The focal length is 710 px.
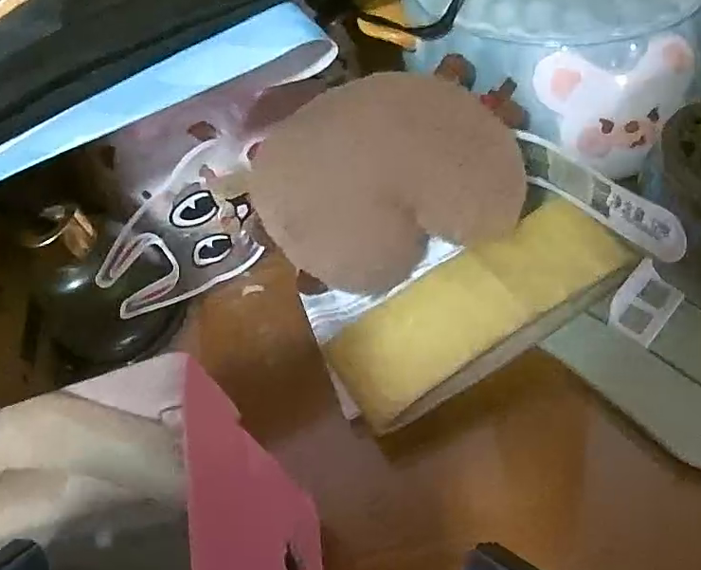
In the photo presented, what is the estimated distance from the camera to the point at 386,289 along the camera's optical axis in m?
0.283

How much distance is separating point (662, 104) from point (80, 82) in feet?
0.757

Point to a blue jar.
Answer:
[574,31]

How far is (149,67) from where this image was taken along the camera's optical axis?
0.841 ft

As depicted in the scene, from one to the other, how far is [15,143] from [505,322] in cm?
19.7

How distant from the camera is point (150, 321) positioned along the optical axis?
311 mm

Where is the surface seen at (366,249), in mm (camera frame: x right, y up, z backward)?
(6, 14, -283)

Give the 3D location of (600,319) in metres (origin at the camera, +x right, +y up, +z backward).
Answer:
(0.098, -0.011, -0.265)

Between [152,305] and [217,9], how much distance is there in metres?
0.135

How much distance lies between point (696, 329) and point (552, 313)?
0.059 metres

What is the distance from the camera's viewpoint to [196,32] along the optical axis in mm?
256

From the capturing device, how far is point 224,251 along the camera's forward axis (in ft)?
1.049

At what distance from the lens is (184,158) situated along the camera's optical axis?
30.6cm

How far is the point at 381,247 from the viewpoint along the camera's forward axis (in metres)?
0.283

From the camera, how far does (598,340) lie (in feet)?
0.854
